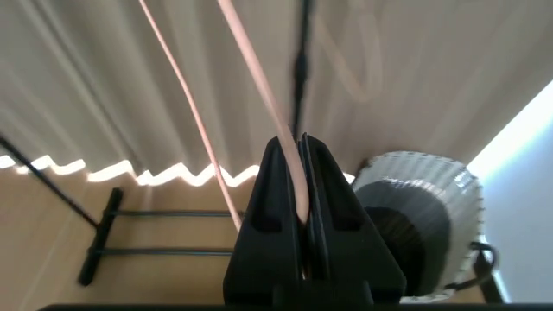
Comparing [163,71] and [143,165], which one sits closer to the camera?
[163,71]

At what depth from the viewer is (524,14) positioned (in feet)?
2.349

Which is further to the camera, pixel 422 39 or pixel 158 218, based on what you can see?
pixel 158 218

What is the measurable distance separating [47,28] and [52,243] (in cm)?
79.2

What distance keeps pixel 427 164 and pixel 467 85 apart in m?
0.304

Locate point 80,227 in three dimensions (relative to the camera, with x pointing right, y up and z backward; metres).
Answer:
(-0.765, -0.277, -1.070)

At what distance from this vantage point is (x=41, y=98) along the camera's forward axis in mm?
854

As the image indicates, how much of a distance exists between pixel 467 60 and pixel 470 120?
10.51 inches

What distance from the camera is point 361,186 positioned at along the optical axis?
98.5 centimetres

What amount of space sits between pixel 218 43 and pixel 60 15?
0.372 meters

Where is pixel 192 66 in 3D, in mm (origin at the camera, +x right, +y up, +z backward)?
(-246, 259, -804)

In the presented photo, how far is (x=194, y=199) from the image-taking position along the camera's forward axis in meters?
1.169

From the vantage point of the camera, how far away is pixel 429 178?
882mm

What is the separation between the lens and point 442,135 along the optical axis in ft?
3.560

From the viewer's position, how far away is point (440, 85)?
90.5cm

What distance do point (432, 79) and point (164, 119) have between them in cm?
89.9

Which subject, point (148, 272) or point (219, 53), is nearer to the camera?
point (219, 53)

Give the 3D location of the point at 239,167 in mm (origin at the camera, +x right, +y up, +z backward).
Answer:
(-161, -46, -1206)

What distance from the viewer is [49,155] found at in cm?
106.6

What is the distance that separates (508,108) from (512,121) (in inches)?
1.91

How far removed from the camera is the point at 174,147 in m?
1.112
